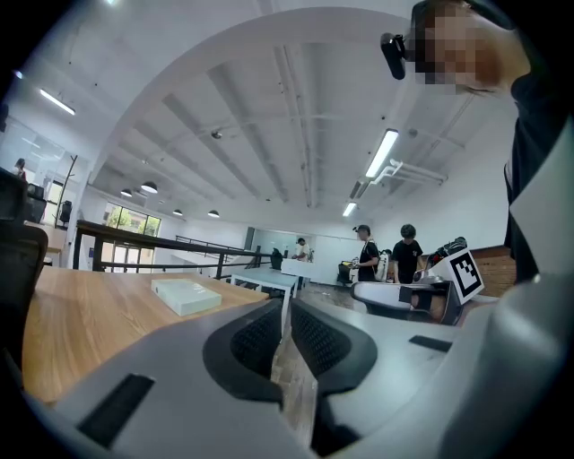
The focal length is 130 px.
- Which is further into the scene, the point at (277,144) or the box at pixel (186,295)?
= point at (277,144)
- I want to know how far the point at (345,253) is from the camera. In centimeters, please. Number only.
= 600.9
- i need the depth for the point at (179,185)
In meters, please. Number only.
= 5.191
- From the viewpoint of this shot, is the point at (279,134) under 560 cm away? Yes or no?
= yes
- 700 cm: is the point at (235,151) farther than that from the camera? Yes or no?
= no
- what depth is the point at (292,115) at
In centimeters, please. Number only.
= 204.8
